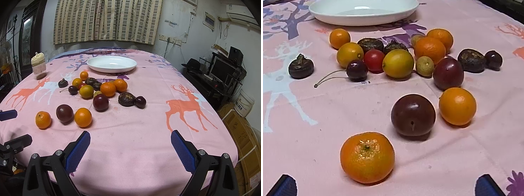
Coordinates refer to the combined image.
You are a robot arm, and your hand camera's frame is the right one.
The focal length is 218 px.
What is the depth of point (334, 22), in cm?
38.6
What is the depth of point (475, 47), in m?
0.35
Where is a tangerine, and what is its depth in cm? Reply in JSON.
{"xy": [367, 157], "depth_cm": 15.8}
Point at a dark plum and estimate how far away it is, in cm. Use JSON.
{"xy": [413, 115], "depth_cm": 18.8}
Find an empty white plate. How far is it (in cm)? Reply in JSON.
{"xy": [363, 7], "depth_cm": 50.2}
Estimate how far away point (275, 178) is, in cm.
17.0
